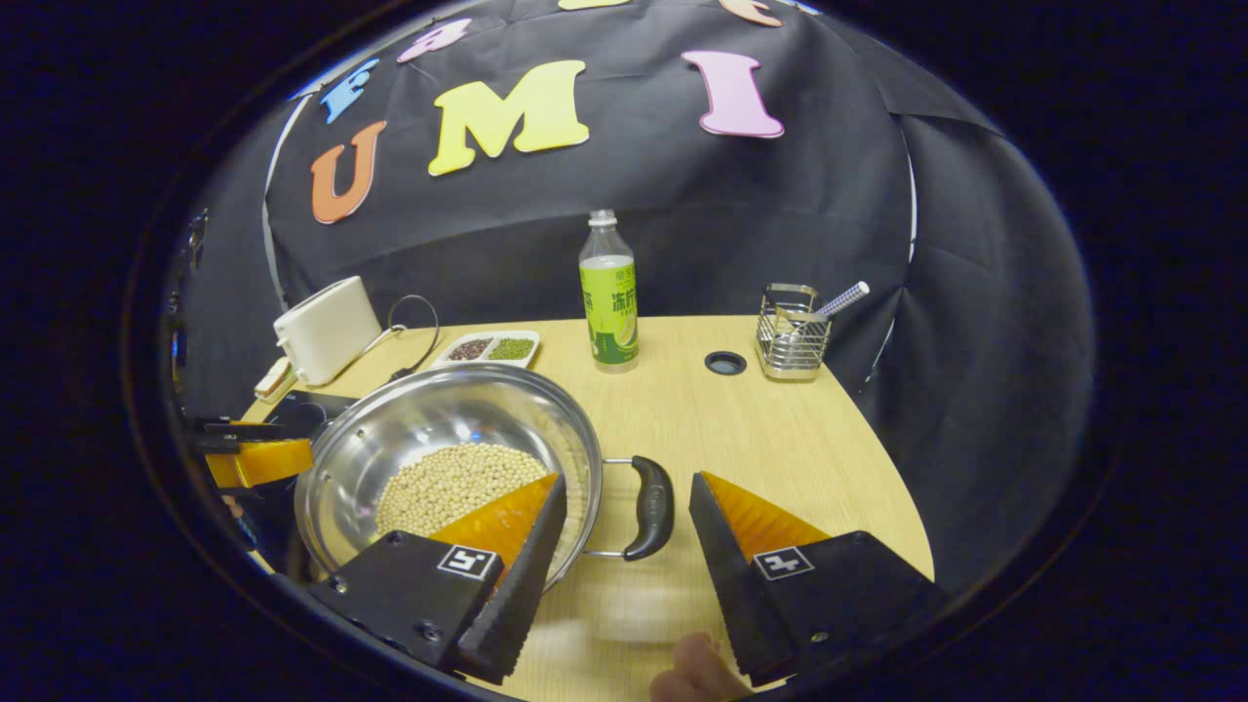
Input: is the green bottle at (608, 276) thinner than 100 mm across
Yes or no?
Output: Yes
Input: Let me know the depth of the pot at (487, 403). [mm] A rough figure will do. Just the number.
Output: 275
